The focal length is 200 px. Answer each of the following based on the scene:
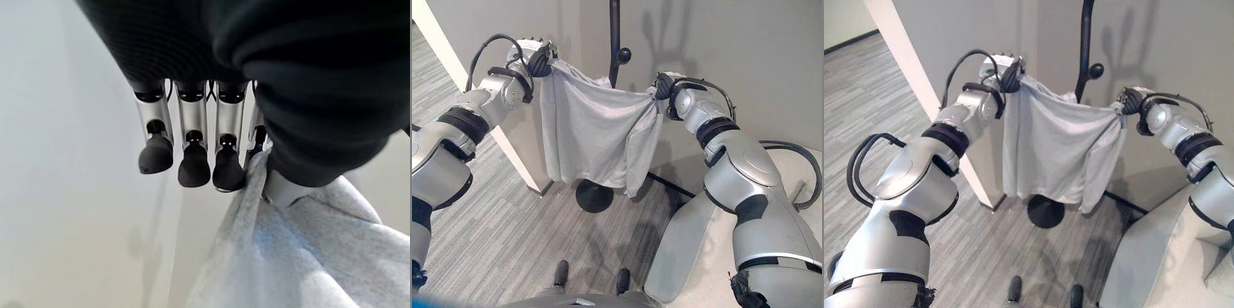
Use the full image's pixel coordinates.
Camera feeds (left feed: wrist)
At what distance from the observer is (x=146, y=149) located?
12.6 centimetres

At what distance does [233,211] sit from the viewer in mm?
97

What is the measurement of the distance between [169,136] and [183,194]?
1.455 ft

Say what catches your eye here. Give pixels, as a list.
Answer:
- cloth (295,257)

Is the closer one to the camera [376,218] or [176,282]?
[376,218]

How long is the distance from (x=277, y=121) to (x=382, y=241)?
0.103 metres

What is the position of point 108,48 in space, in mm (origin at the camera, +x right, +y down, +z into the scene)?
(-34, -37, 75)

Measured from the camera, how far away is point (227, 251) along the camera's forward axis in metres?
0.091

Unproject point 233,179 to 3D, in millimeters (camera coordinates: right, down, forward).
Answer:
(17, 15, 118)

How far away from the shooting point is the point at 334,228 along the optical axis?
4.44 inches

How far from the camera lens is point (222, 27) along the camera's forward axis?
5.6cm

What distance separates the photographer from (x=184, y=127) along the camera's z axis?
15.2 centimetres

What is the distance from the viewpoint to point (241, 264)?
0.092m

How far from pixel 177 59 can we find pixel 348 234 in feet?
0.415

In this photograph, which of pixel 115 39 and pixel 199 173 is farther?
pixel 199 173

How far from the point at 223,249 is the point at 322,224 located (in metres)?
0.065

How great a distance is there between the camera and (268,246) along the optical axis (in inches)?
4.13

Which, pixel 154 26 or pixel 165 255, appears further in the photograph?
pixel 165 255
